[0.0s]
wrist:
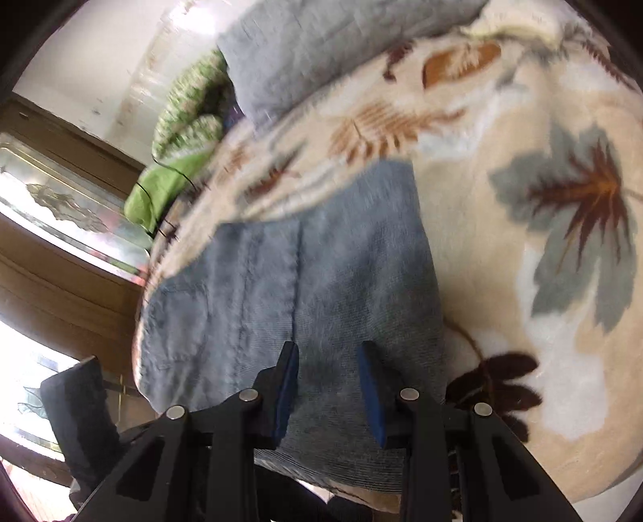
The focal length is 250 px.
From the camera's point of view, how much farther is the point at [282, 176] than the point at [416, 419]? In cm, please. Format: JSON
{"estimate_cm": 24.2}
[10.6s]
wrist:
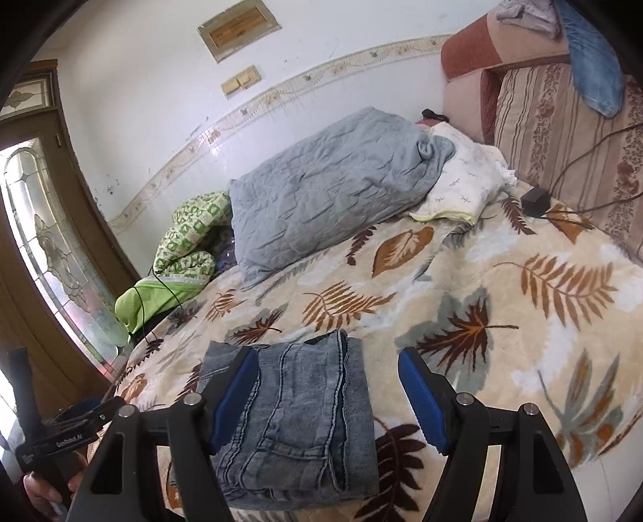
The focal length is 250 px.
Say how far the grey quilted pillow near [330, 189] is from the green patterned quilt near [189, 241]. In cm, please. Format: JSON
{"estimate_cm": 52.3}
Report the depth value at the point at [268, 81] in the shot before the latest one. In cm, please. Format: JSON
{"estimate_cm": 35.3}
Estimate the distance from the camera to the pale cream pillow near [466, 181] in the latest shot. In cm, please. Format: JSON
{"estimate_cm": 42.3}
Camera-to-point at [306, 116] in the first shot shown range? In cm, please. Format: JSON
{"estimate_cm": 35.5}
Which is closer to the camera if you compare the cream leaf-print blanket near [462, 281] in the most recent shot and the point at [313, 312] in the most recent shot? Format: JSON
{"estimate": "cream leaf-print blanket near [462, 281] in the most recent shot"}
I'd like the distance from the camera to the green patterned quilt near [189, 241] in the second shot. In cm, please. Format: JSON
{"estimate_cm": 75.3}
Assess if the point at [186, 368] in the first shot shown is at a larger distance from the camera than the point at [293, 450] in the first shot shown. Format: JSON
{"estimate": true}
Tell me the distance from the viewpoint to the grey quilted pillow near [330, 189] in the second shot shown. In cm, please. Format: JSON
{"estimate_cm": 56.7}
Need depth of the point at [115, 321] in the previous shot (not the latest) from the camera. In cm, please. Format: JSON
{"estimate_cm": 79.3}
